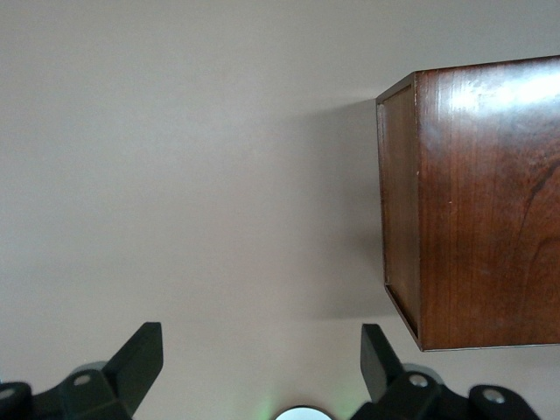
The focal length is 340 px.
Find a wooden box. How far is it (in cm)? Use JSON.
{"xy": [469, 133], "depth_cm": 38.0}
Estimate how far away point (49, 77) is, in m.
0.606
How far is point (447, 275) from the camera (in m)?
0.411
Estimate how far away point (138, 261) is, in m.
0.660
